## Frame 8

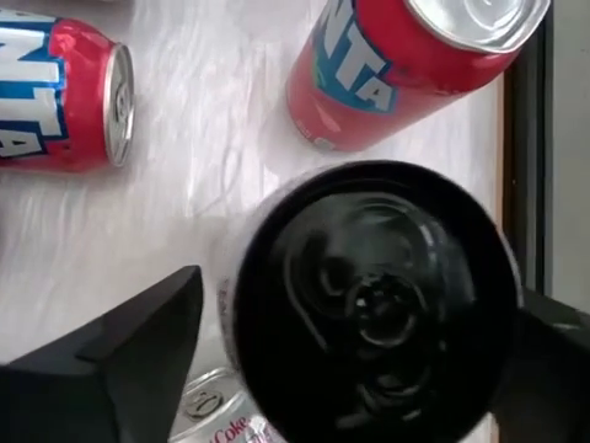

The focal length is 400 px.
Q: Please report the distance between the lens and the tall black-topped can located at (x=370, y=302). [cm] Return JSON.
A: {"estimate_cm": 7.6}
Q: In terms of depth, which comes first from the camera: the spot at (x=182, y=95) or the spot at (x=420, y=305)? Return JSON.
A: {"estimate": "spot at (x=420, y=305)"}
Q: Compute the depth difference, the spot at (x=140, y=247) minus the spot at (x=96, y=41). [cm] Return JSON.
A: {"estimate_cm": 5.0}
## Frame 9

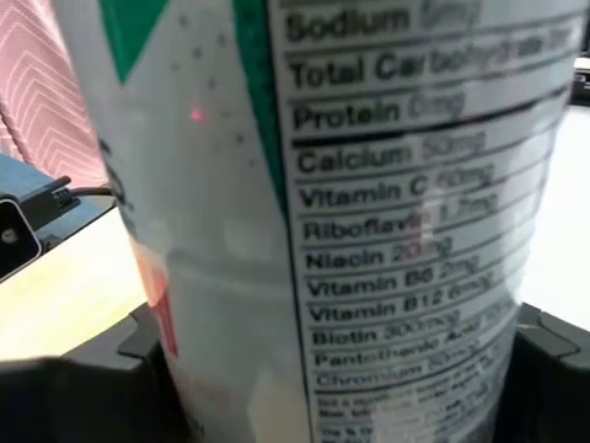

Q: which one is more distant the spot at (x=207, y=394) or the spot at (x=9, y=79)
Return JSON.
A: {"estimate": "spot at (x=9, y=79)"}
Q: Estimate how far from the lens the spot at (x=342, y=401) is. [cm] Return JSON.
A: {"estimate_cm": 5.5}
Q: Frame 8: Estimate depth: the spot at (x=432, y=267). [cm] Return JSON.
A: {"estimate_cm": 7.9}
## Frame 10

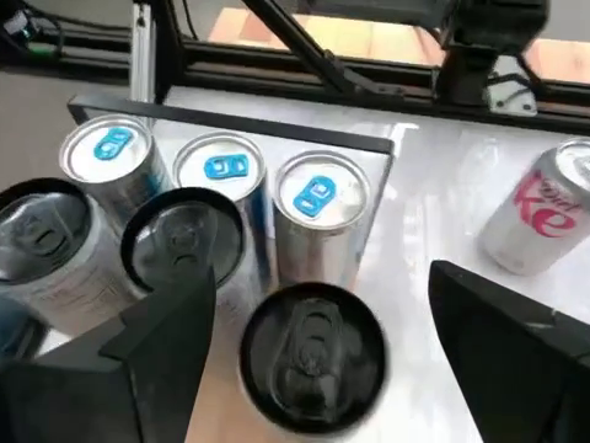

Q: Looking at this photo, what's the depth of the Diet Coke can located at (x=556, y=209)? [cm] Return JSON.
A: {"estimate_cm": 30.1}
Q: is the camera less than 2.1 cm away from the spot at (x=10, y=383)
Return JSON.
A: {"estimate": false}
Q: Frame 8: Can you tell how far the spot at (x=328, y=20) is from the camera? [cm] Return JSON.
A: {"estimate_cm": 15.2}
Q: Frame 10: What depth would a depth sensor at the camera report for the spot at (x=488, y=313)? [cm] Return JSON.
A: {"estimate_cm": 8.1}
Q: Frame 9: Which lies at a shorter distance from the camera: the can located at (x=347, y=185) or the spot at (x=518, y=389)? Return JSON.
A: {"estimate": "can located at (x=347, y=185)"}
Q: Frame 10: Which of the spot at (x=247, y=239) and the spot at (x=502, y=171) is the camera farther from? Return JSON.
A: {"estimate": "spot at (x=502, y=171)"}
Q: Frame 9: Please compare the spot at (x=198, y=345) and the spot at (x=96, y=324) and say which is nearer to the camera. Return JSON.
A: {"estimate": "spot at (x=198, y=345)"}
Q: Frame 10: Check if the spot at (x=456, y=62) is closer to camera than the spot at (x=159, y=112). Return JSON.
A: {"estimate": false}
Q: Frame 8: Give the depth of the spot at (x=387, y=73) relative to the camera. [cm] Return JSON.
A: {"estimate_cm": 13.5}
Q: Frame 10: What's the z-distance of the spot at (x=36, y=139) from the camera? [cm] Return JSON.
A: {"estimate_cm": 47.3}
